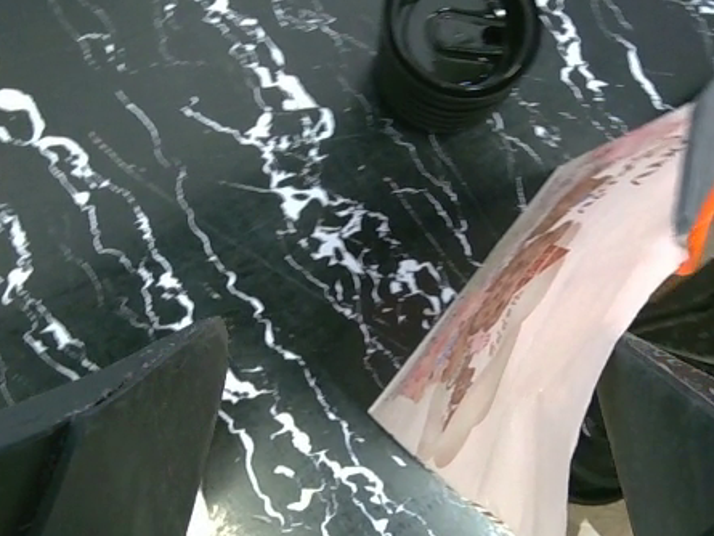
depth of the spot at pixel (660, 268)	13 cm
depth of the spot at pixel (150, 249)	38 cm
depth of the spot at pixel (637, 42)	44 cm
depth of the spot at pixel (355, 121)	41 cm
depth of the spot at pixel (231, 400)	38 cm
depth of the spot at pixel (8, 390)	37 cm
